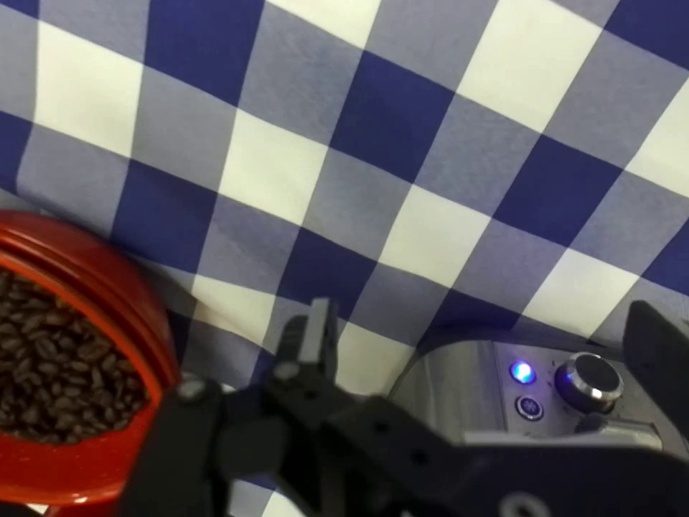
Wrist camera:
the depth at the dark button at pixel (528, 408), in cm?
20.8 centimeters.
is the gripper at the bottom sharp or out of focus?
out of focus
How far does the knob at pixel (590, 380) lie from the point of view of this shot, in cm?
20.9 centimeters, roughly.
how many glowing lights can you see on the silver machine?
just one
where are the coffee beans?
they're inside the red container on the left.
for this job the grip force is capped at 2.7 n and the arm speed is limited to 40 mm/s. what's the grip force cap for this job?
the grip force is capped at 2.7 n.
